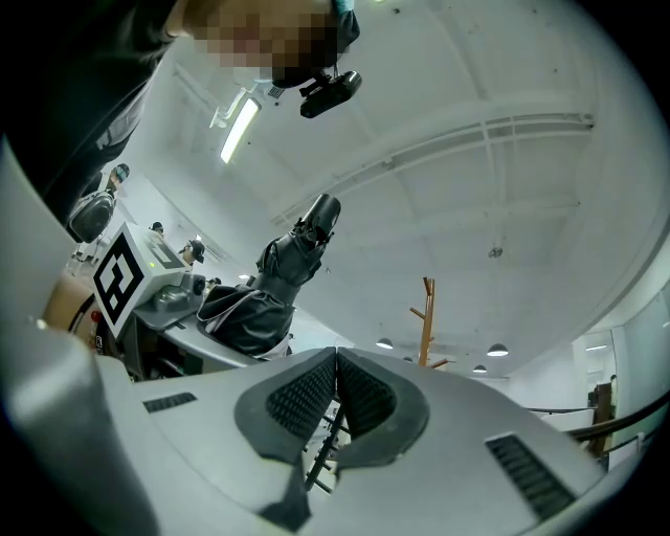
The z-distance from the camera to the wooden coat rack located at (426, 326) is 0.58 m.
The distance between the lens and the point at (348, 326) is 5.33 m.
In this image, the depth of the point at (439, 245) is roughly 2.66 m.
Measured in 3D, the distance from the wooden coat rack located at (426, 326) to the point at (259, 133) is 3.27 m.
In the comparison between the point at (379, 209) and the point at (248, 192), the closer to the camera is the point at (379, 209).
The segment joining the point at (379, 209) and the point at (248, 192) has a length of 3.02 m.
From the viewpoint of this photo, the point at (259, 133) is 1.99 m away.
